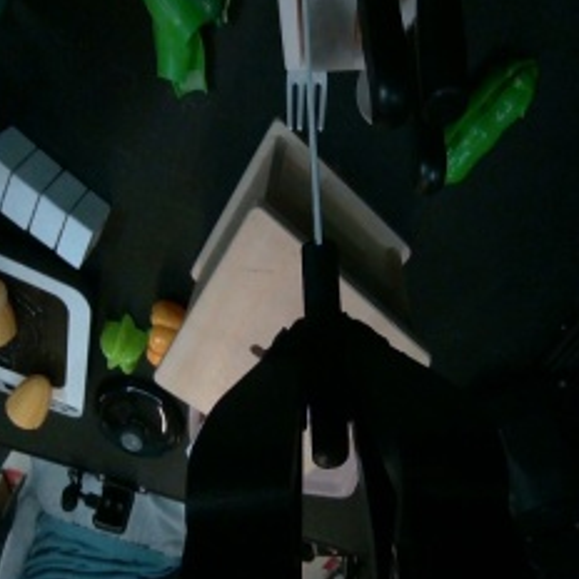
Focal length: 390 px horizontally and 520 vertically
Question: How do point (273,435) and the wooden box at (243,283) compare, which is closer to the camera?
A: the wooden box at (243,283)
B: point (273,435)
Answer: B

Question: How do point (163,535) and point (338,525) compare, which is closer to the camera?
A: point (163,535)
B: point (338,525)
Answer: B

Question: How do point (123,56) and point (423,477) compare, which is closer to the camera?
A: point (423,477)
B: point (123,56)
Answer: A

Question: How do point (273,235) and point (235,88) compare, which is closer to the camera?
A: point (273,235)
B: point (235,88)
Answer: A

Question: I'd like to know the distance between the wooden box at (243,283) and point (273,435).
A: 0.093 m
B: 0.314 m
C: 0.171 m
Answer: C

